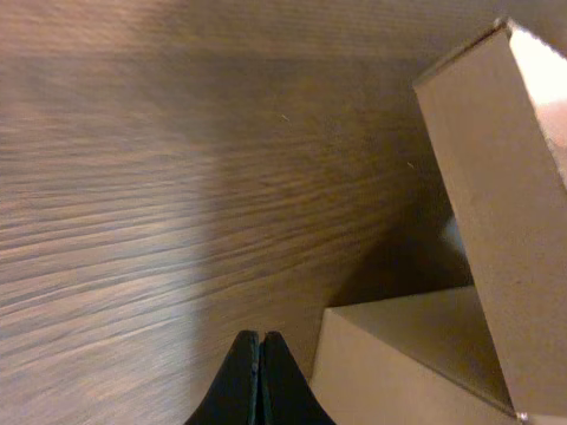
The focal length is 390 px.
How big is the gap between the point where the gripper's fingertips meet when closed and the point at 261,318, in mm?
95

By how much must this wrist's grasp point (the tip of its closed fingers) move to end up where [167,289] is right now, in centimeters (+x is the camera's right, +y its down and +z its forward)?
(-4.3, -0.2, 6.0)

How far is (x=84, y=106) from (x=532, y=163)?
0.153 metres

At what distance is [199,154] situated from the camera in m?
0.151

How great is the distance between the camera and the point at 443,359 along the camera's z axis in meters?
0.170

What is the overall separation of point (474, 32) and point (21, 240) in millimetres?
268

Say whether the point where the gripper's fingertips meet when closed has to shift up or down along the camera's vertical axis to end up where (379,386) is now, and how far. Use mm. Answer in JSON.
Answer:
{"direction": "down", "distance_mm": 48}

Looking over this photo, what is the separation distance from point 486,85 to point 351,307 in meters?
0.131

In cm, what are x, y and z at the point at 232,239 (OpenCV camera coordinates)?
(-2.3, 1.2, 16.8)

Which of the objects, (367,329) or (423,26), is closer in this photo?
(367,329)

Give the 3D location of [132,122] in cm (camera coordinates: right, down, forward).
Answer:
(-5.4, -3.2, 13.4)

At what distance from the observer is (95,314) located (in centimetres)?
13.9

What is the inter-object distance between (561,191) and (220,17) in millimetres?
134

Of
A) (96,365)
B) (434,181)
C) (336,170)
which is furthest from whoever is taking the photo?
(434,181)

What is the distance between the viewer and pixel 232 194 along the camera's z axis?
0.537 ft

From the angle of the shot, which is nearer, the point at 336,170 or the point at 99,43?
the point at 99,43

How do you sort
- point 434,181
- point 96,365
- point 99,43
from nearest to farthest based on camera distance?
point 99,43
point 96,365
point 434,181

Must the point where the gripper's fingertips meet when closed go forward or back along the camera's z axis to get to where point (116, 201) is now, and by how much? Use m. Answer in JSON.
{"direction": "forward", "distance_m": 0.041}

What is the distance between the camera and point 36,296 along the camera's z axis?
0.414 ft

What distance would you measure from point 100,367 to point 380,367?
0.402 feet

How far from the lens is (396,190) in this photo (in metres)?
0.229

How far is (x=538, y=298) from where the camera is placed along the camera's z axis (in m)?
0.132

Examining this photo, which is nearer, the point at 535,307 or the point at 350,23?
the point at 535,307

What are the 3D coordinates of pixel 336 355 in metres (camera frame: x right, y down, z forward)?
(0.028, 0.076, 0.204)

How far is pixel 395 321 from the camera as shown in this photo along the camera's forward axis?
8.15 inches

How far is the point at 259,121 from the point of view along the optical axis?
0.164 meters

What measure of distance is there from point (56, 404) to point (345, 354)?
0.132 m
